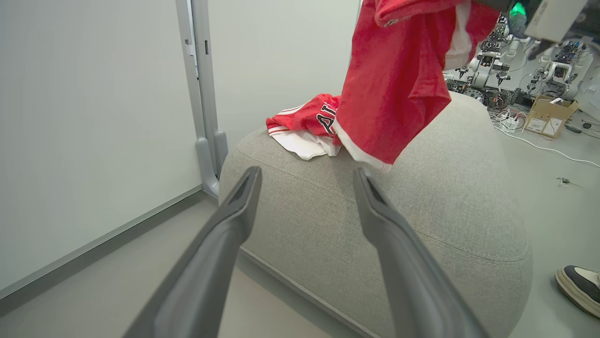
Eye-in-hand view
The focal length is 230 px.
Is distance camera to the spot at pixel [316, 167] smaller than 18 centimetres?

no

Find the distance between the spot at pixel [476, 85] and the camera. In centimeters, please. No need to be exact. Number only.

223

distance camera the spot at pixel [180, 65]
In centimeters, please. No need to be exact. Number only.

55

Tell me how far into the scene the spot at pixel [481, 33] sits, measured from the camera. In centimeters, please. No need to be exact. Number only.

21

What margin of depth does the spot at pixel [256, 121] have over the spot at pixel [132, 186] in centimeters? No need to be exact. Number only.

30

what is distance between the spot at pixel [481, 33] and the spot at pixel [476, 85]
In centimeters, please. No need to be exact. Number only.

265

the camera and the spot at pixel [450, 129] less than 36 centimetres apart?

no

